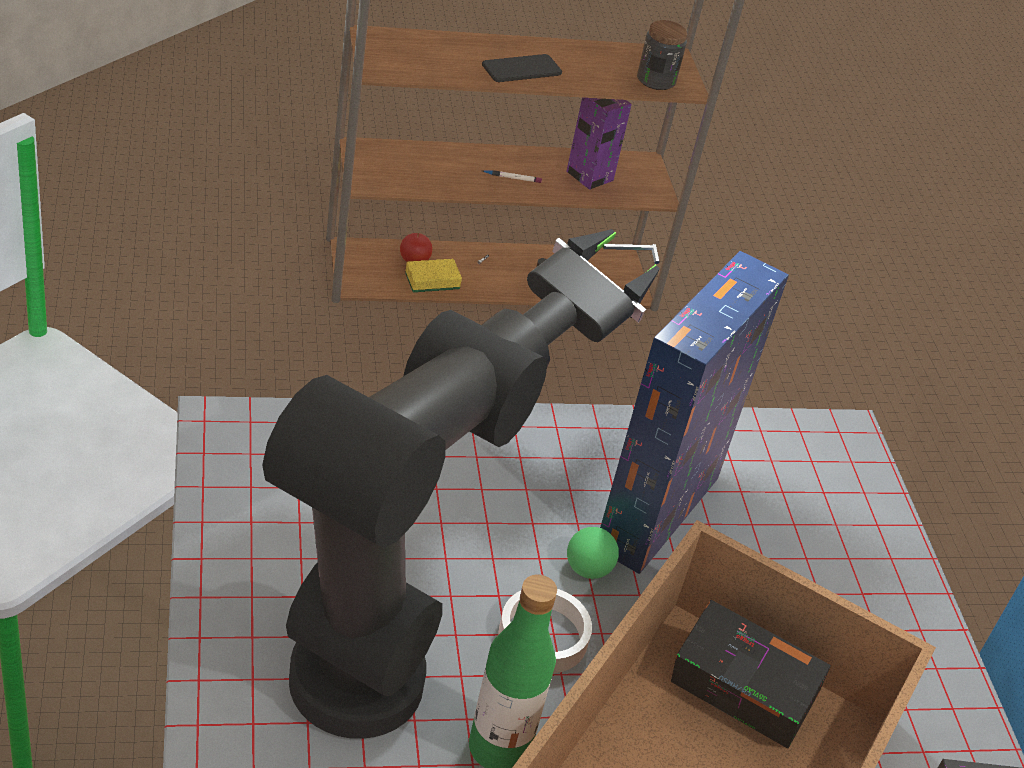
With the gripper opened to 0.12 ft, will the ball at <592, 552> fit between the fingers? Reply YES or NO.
NO
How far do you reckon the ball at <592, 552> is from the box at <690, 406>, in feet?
0.7
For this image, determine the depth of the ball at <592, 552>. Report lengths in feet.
5.2
